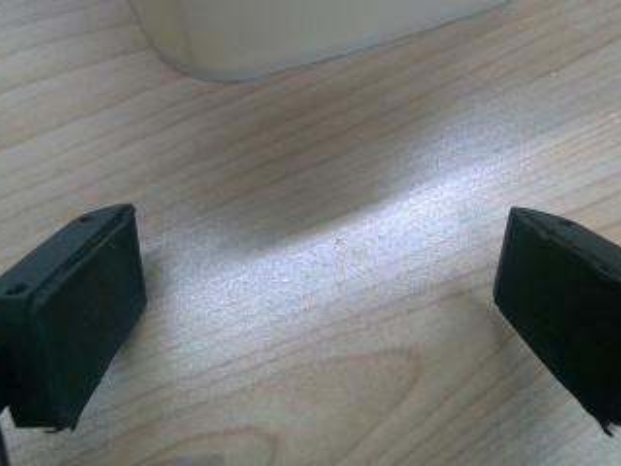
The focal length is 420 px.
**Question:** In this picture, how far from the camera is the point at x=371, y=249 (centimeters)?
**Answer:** Roughly 10.8 centimeters

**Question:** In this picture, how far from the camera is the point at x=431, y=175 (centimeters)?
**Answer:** Roughly 11.8 centimeters

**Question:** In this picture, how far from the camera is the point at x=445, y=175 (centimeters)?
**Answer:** Roughly 11.9 centimeters

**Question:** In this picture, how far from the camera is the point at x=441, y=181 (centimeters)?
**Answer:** Roughly 11.8 centimeters

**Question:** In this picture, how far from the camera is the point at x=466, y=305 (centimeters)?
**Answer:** Roughly 10.4 centimeters

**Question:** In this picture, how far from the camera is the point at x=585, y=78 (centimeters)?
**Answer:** Roughly 13.7 centimeters

